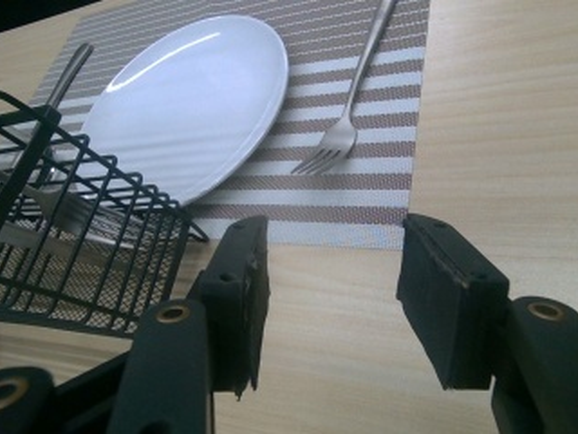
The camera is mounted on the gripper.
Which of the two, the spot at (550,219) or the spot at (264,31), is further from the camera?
spot at (264,31)
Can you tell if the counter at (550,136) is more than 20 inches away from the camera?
Nope
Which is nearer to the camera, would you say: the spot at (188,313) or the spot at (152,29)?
spot at (188,313)
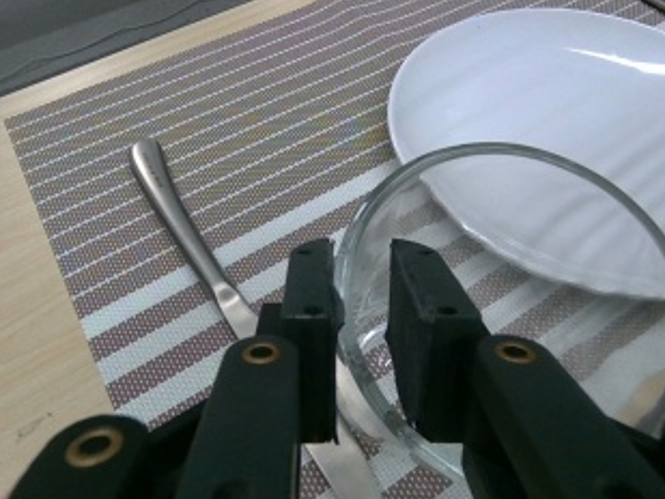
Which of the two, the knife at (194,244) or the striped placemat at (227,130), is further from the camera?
striped placemat
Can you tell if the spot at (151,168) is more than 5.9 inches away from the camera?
Yep
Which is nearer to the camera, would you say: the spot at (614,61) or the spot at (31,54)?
spot at (614,61)
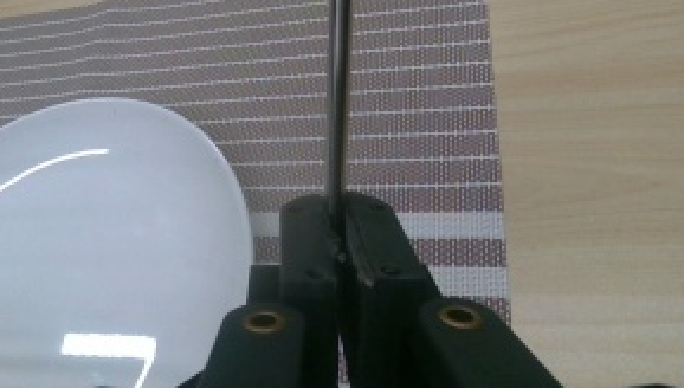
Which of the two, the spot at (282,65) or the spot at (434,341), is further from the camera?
spot at (282,65)
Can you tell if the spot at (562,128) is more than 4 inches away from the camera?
Yep
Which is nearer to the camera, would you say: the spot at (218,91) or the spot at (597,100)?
spot at (597,100)
